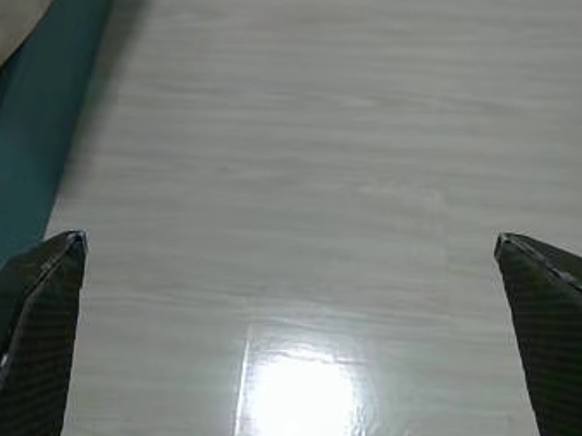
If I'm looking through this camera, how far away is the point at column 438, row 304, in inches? 34.6 inches.
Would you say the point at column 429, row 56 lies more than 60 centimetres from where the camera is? Yes.
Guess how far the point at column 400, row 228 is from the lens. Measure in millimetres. 928 millimetres.
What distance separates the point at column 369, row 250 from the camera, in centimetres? 91.4 centimetres.
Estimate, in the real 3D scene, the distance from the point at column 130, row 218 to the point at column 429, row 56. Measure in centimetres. 50.6 centimetres.
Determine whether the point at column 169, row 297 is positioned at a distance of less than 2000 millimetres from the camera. Yes.
